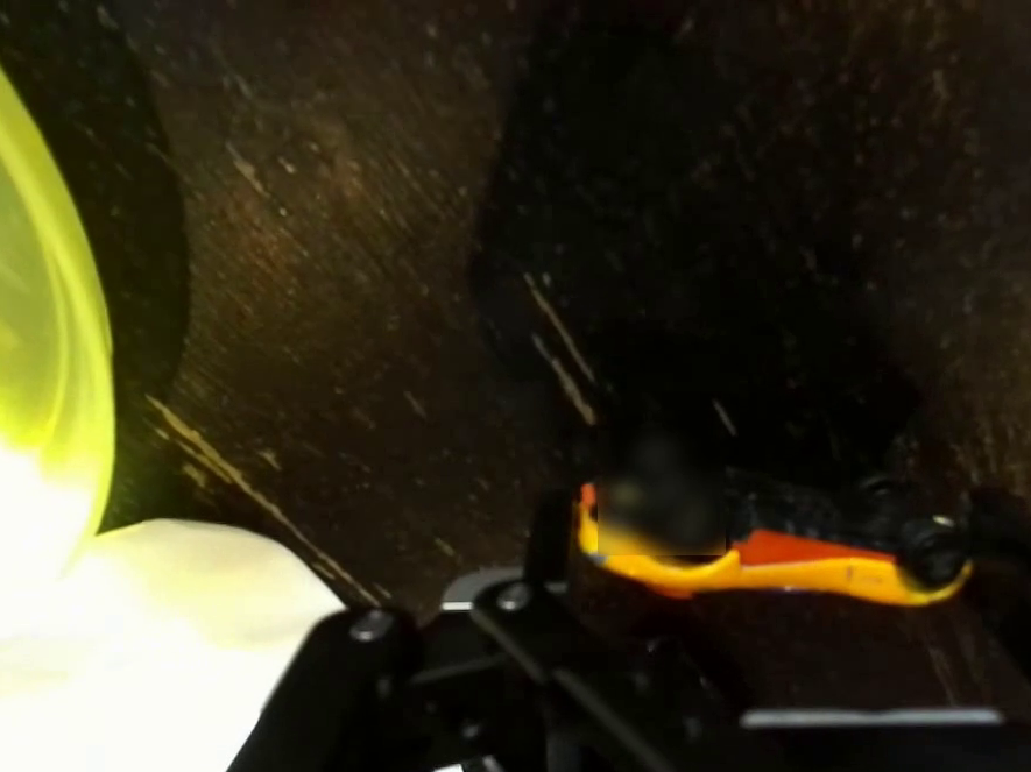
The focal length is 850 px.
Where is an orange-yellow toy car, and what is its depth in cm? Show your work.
Position in the image: (740, 531)
Edges: (577, 530), (964, 544)
Apparent size = √((964 − 577)² + (544 − 530)²) = 387 px
Physical size ≈ 6.7 cm
Depth = focal length × physical size ÷ apparent size = 850 × 6.7 ÷ 387 = 14.7 cm
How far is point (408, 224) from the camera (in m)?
0.138
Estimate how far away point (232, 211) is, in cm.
13.6
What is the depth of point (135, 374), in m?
0.155
